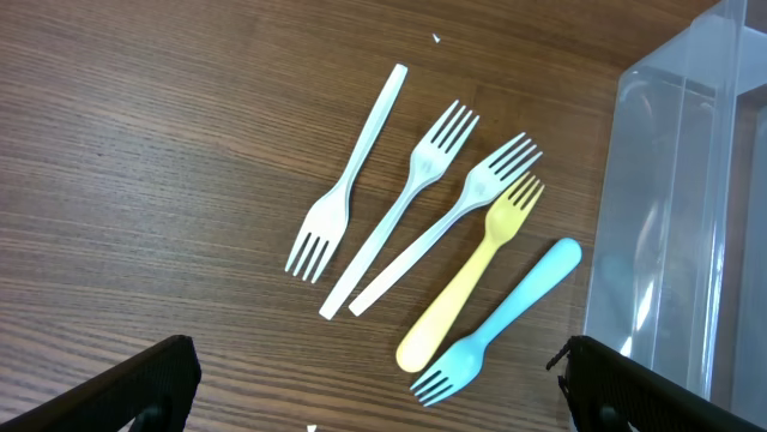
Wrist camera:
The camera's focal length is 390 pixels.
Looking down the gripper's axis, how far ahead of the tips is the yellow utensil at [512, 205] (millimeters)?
183 millimeters.

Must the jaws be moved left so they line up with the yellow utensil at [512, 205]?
Nope.

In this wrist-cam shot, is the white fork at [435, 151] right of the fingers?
Yep.

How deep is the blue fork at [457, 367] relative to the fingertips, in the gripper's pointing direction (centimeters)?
11.0 centimeters.

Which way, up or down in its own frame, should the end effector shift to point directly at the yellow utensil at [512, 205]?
Down.

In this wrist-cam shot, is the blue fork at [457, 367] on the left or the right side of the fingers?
Right.

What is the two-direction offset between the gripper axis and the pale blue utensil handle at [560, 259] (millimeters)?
Right: 126 millimeters; down: 77 millimeters.

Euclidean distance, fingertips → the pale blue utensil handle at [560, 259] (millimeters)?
221 millimeters.

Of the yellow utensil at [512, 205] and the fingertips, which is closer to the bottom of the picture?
The fingertips.

